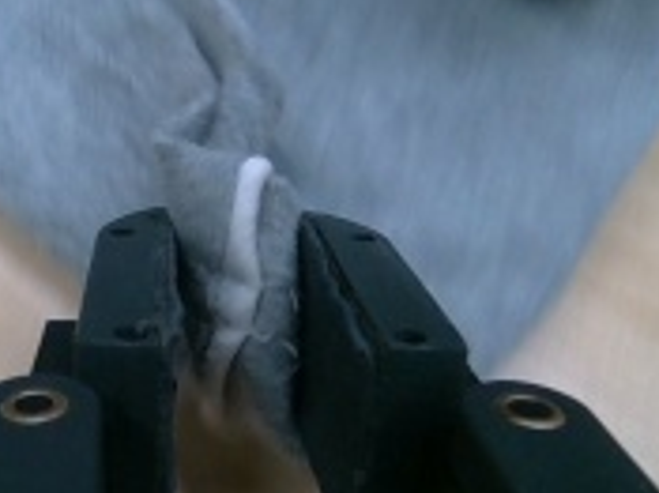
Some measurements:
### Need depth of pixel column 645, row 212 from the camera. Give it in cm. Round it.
~15 cm

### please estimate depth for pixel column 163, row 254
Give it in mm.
~90 mm

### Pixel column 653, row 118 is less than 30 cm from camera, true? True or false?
true

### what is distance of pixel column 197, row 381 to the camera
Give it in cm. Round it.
~10 cm

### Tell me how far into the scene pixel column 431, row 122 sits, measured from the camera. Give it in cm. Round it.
~14 cm

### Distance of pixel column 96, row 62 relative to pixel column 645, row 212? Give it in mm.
~95 mm

